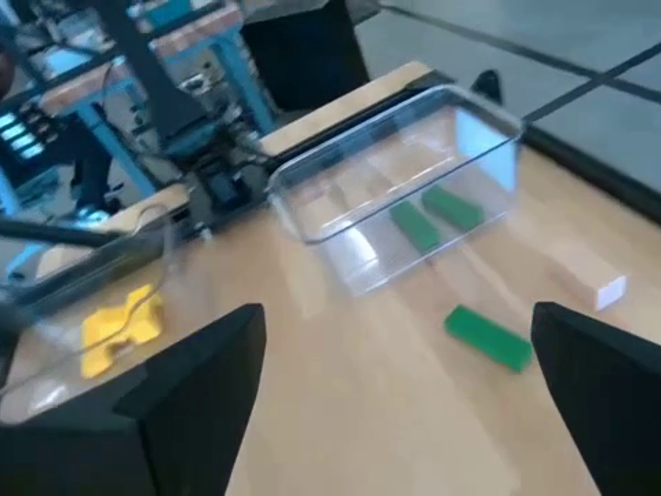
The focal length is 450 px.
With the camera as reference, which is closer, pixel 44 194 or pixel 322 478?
pixel 322 478

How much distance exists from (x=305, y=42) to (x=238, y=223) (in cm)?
192.4

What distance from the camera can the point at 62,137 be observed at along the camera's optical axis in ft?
5.65

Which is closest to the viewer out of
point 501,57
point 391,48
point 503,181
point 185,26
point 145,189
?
point 503,181

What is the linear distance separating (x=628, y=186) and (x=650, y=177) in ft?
4.10

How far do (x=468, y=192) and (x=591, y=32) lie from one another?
2.33 meters

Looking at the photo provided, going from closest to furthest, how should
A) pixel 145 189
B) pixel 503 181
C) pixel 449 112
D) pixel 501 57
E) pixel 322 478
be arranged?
pixel 322 478 → pixel 503 181 → pixel 449 112 → pixel 145 189 → pixel 501 57

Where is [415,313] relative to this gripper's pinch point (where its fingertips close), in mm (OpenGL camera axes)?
(63, -46, -313)

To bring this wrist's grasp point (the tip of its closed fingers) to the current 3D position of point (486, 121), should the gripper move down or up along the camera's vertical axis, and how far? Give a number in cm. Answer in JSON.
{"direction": "up", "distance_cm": 14.8}

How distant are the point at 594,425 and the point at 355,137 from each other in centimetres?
49.9

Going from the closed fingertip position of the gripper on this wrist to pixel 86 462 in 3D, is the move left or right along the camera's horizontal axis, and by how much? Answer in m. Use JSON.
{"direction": "left", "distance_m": 0.045}

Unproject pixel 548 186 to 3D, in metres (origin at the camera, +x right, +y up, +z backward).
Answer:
(0.240, 0.067, -0.468)

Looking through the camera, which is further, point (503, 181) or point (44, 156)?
point (44, 156)

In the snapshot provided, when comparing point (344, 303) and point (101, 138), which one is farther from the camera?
point (101, 138)

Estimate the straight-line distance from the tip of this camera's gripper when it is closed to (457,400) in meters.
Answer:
0.28

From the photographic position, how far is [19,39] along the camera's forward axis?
5.248 ft

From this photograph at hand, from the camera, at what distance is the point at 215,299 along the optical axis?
0.54 m

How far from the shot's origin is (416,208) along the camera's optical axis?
420mm

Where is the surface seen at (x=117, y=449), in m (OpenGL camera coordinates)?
(-0.025, -0.024, -0.055)

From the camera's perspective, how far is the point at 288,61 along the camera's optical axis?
7.763ft

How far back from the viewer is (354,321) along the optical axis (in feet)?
1.45

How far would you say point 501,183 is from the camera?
0.44m

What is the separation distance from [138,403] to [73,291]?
2.137ft

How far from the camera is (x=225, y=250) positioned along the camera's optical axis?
1.980 ft

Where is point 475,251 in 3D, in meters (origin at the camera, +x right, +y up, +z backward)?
(0.150, -0.004, -0.446)

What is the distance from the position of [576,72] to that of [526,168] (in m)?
1.84

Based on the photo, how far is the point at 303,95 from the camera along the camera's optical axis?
8.066 ft
